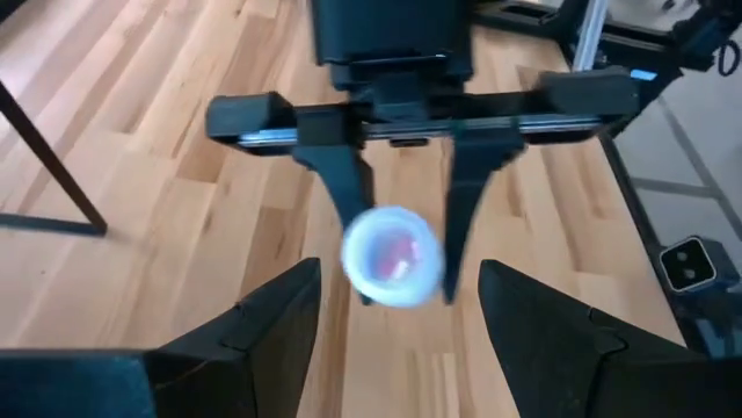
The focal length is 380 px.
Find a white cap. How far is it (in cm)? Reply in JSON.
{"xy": [390, 254], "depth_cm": 13.3}
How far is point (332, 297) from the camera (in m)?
0.31
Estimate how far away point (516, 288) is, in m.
0.09
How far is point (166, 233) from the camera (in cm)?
31.5
